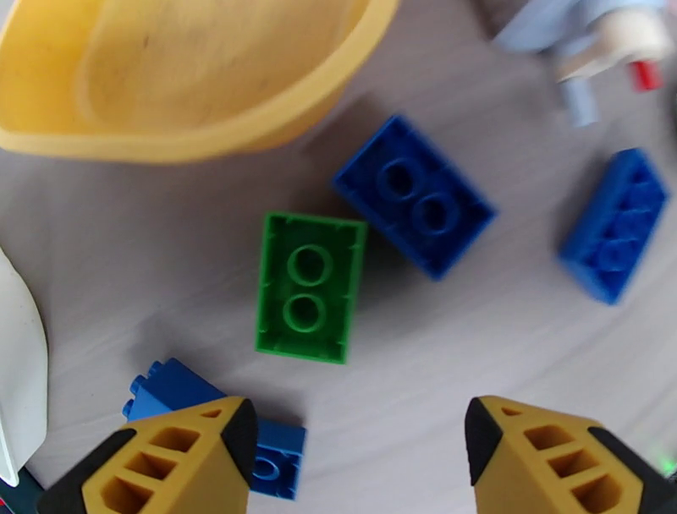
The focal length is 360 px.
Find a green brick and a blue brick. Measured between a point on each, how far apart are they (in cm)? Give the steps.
Green brick: at (311, 287), depth ~ 11.6 cm
Blue brick: at (413, 196), depth ~ 11.4 cm
Difference across the image ~ 4.4 cm
Depth difference = 11.6 - 11.4 = 0.2 cm
Distance = sqrt(difference across the image**2 + depth difference**2) = sqrt(4.4**2 + 0.2**2) = 4.4 cm
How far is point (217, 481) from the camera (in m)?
0.062
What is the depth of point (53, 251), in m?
0.129
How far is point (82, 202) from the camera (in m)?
0.127
